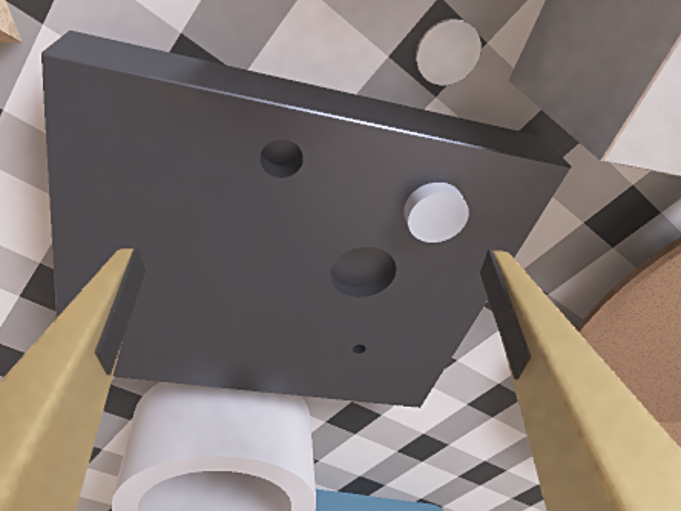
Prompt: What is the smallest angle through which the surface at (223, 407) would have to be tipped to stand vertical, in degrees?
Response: 0°

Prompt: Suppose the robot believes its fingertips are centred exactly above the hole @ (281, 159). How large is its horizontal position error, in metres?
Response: 0.007 m

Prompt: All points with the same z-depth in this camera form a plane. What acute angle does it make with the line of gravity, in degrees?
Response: 50°

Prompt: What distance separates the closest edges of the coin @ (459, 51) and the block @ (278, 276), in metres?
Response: 0.010 m

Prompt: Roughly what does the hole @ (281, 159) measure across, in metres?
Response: 0.014 m

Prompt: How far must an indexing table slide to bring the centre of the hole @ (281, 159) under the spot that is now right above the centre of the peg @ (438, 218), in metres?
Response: 0.057 m

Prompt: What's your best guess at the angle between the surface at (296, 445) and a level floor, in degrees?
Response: 90°

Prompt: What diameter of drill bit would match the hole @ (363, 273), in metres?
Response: 0.026 m

